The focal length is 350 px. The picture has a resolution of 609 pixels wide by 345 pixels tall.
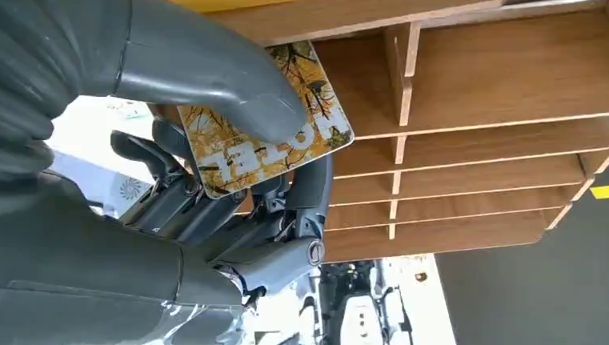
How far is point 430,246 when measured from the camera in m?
0.258

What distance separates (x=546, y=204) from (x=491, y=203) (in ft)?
0.105

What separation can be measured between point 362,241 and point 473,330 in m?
0.110

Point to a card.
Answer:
(322,121)

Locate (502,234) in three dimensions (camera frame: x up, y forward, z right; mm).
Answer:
(-45, 254, 143)

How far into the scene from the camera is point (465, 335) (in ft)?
0.873

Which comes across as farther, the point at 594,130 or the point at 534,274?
the point at 534,274

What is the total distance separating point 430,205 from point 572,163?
82mm

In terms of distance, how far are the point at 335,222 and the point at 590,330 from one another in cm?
19.9

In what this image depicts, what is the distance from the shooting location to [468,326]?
270 mm

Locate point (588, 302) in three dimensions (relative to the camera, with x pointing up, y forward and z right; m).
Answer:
(-0.098, 0.265, 0.212)

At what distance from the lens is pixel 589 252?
0.285 meters

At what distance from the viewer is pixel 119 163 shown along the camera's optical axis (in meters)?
0.400

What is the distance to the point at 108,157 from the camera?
37.2 centimetres

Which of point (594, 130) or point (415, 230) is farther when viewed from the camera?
point (415, 230)

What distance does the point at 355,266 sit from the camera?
85.60 inches

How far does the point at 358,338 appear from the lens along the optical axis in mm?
1963
